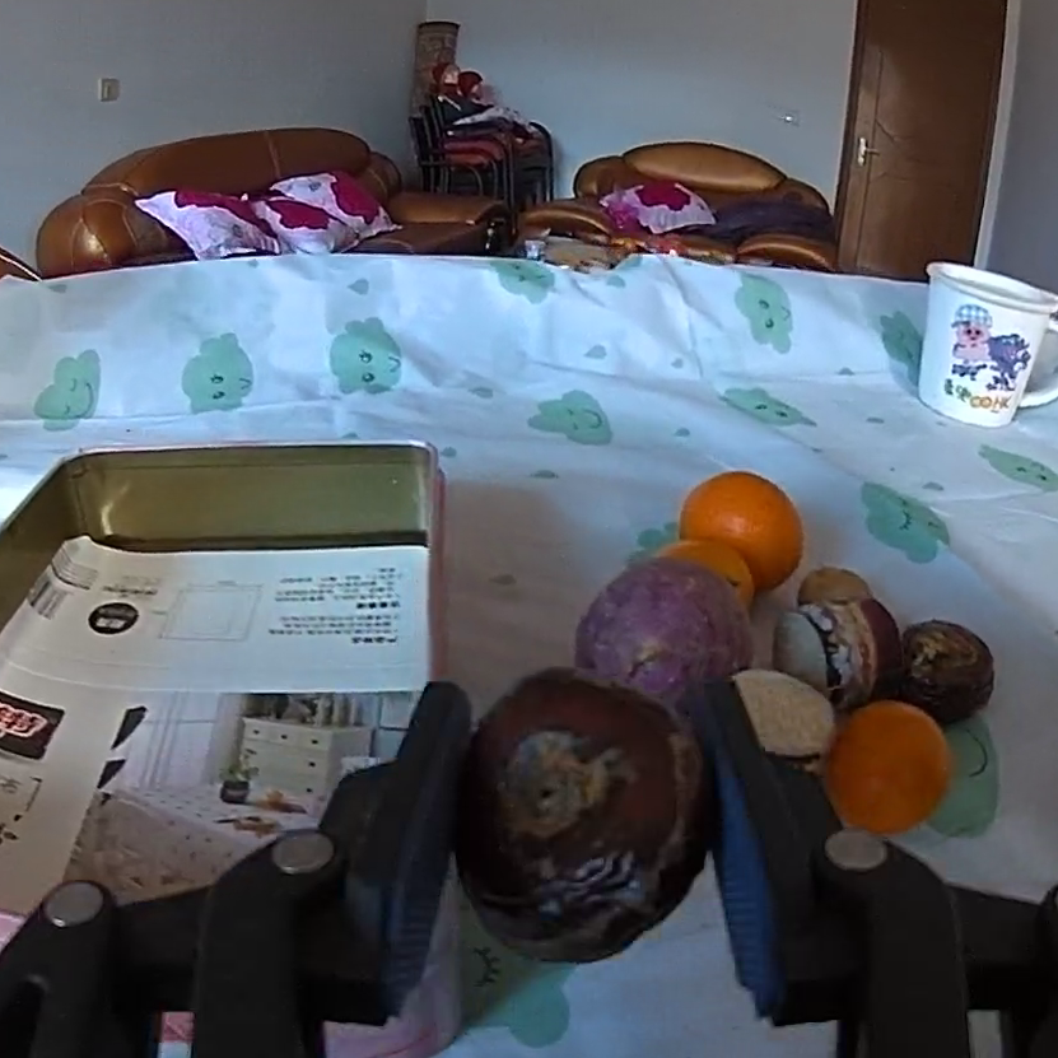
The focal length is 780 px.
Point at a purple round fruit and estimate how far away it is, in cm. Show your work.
Location: (669, 628)
Edges: (595, 598), (750, 662)
Span in pixels = sqrt((750 - 595)^2 + (662 - 598)^2) = 168 px
Physical span: about 4.5 cm
Distance from the camera = focal length * physical span / span in pixels = 780 * 4.5 / 168 = 20.9 cm
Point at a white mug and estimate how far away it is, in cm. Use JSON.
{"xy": [987, 324], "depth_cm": 45.2}
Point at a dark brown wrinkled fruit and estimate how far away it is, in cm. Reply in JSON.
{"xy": [585, 783], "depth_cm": 9.4}
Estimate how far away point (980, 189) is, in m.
3.833
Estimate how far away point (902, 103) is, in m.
3.757
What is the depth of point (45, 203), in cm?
210.5
